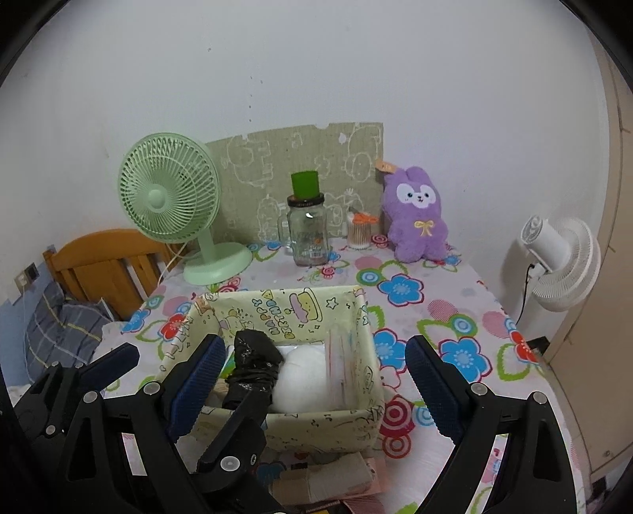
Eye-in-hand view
How far is the black plastic roll at column 252, row 365 to the pale yellow cartoon-print fabric box at column 329, row 429? -> 110 mm
Give me the range from the camera to the green desk fan at column 174, row 198. -> 341 mm
Pixel column 478, row 285 is how far from the green desk fan at column 174, row 198? -> 557 mm
